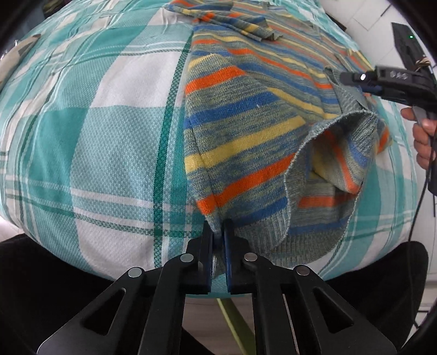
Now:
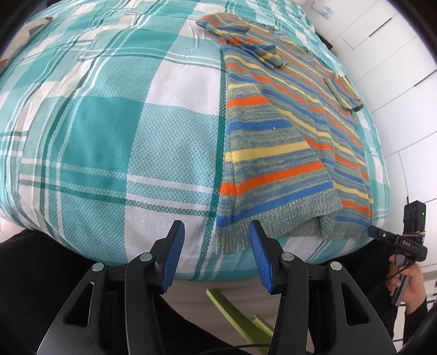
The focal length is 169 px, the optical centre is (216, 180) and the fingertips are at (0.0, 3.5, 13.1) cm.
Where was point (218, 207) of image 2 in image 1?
[163, 224]
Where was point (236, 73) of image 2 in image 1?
[202, 48]
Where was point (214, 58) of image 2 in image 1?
[179, 40]
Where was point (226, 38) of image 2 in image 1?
[198, 17]
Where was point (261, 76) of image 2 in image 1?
[240, 49]
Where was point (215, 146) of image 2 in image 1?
[156, 147]
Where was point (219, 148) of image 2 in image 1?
[162, 149]
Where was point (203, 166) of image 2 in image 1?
[138, 176]
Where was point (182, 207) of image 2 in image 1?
[122, 223]
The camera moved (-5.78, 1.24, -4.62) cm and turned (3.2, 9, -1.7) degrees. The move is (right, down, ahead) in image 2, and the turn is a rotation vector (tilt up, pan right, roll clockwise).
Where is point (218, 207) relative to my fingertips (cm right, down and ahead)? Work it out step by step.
Match in image 1: (163, 224)
Lens distortion: small
Corrected for the turn = (163, 224) rotated by (-3.2, -9, 1.7) degrees = (129, 235)
Parallax in x = 129 − 218 = -89 px
Pixels from centre = 129 − 216 = -87 px
Depth = (focal length × move right − pixels from centre × move ahead) / parallax = (169 × (-5.78) − (-87) × (-4.62)) / (-89) = (-976.82 − 401.94) / (-89) = -1378.76 / (-89) = 15.5 cm
Right of the camera = (x − centre x) × depth / focal length = (218 − 216) × 15.5 / 169 = 0.2 cm
Down from the camera = (y − centre y) × depth / focal length = (207 − 180) × 15.5 / 169 = 2.5 cm
From the fingertips = (right, down, depth) − fingertips = (0.2, 2.5, 15.5) − (0.0, 3.5, 13.1) = (0.2, -1.0, 2.4) cm
Between the fingers? no
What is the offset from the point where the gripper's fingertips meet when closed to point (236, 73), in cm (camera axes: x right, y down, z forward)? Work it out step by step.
Match in image 1: (202, 48)
Lens distortion: too large to triangulate
Depth ≈ 17.9 cm
Right of the camera ≈ 2.5 cm
Down from the camera ≈ -13.5 cm
From the fingertips = (right, down, depth) − fingertips = (2.5, -13.5, 17.9) − (0.0, 3.5, 13.1) = (2.5, -17.0, 4.8) cm
Between the fingers? no
